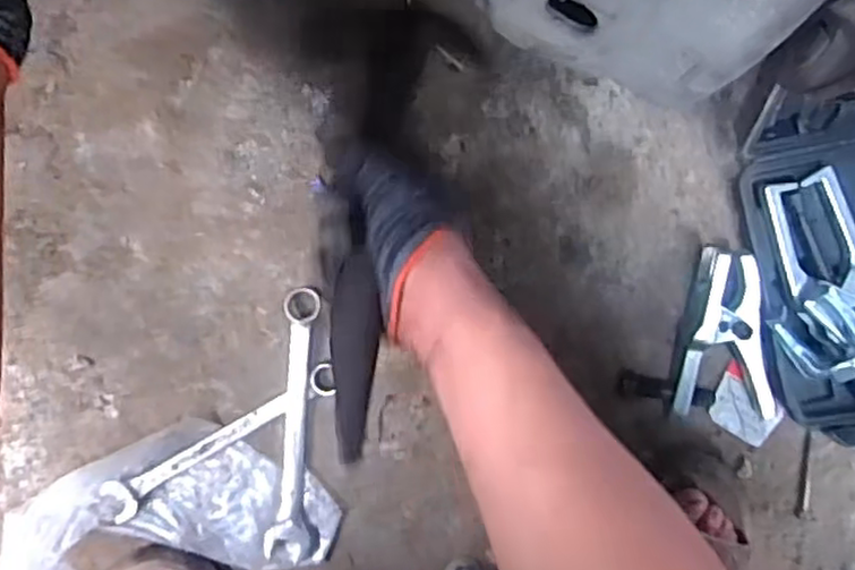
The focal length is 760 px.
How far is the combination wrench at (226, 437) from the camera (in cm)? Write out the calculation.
Opposite edges: (105, 517), (332, 388)
Actual span across the line of sight ~ 21.8 cm
Apparent span = sqrt((332 - 105)**2 + (517 - 388)**2) = 261 px
Distance = focal length * actual span / apparent span = 760 * 21.8 / 261 = 63.5 cm
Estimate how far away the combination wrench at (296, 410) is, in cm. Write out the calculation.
Opposite edges: (294, 290), (289, 566)
Actual span across the line of sight ~ 23.4 cm
Apparent span = sqrt((294 - 289)**2 + (566 - 290)**2) = 276 px
Distance = focal length * actual span / apparent span = 760 * 23.4 / 276 = 64.4 cm
